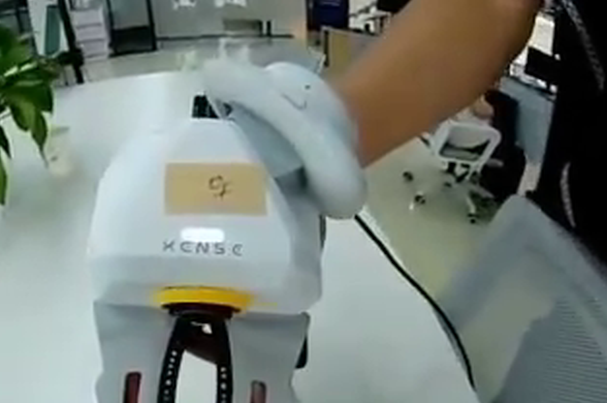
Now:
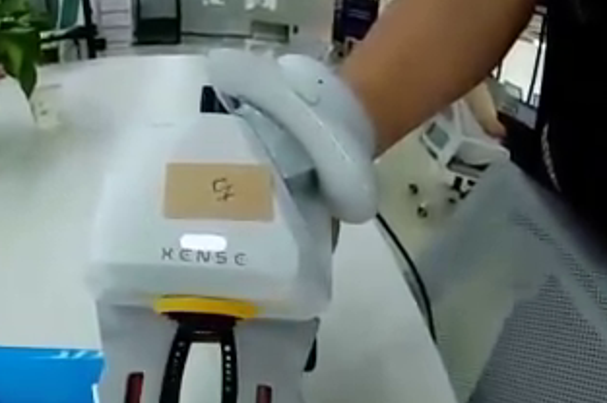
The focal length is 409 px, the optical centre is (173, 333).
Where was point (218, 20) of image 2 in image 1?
[190, 22]
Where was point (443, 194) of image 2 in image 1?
[438, 179]
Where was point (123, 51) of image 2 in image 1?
[103, 65]
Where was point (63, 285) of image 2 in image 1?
hidden
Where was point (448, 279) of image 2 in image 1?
[472, 310]
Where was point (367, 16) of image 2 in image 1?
[340, 3]
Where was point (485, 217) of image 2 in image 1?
[504, 251]
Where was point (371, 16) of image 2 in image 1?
[343, 3]
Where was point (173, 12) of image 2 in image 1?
[146, 20]
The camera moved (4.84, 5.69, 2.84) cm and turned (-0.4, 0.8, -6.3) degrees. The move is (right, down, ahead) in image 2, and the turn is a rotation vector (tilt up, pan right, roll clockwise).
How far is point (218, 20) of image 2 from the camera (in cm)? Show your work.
In image 1: (190, 22)
Lens distortion: too large to triangulate
Depth: about 443.0 cm
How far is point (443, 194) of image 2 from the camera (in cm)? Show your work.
In image 1: (438, 179)
Lens distortion: too large to triangulate
Depth: about 209.1 cm
